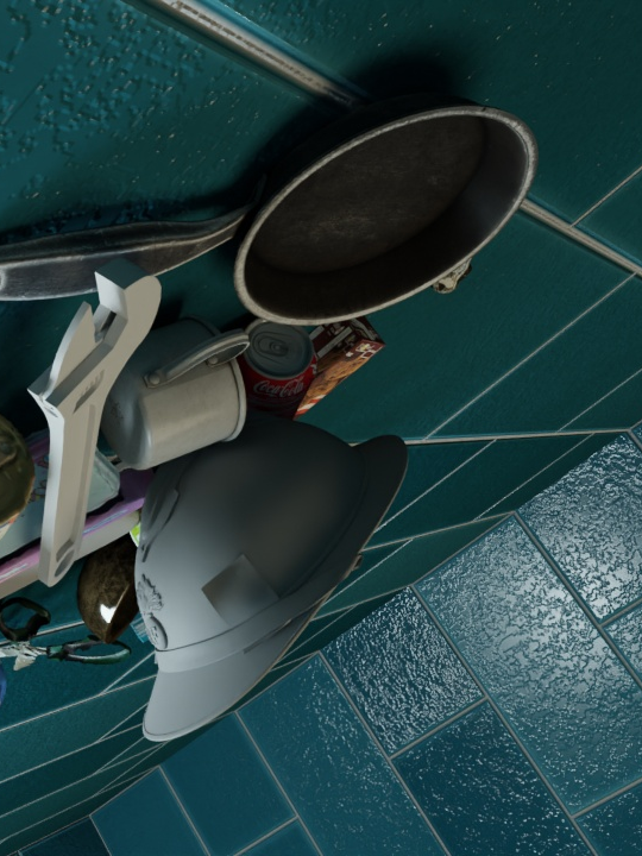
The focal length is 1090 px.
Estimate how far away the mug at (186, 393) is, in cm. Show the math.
Edge pixels: (174, 322), (174, 458)
Physical size ≈ 8.3 cm
Apparent size = 458 − 322 = 136 px
Distance from the camera = focal length × physical size ÷ apparent size = 1090 × 8.3 ÷ 136 = 66.5 cm
